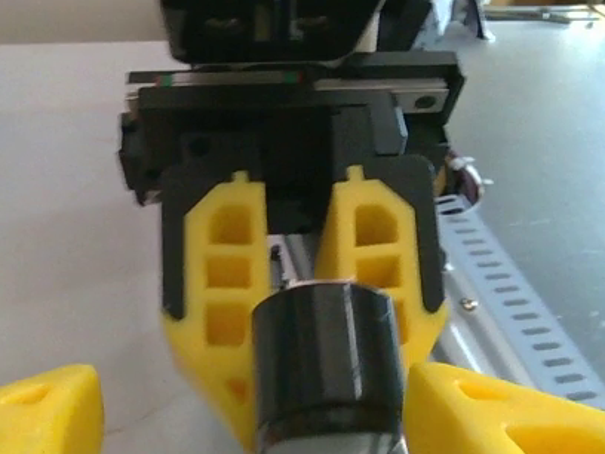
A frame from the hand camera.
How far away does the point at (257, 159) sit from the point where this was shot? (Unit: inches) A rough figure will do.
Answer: Maybe 6 inches.
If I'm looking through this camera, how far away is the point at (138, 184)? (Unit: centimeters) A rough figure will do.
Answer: I'd estimate 18 centimeters.
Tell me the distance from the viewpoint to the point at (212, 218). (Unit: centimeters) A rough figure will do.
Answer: Its depth is about 14 centimeters.
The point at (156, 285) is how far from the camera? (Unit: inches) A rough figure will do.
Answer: Roughly 14 inches.
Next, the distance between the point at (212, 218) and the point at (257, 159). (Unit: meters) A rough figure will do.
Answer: About 0.02 meters apart.
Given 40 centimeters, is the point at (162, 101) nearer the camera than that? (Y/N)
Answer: Y
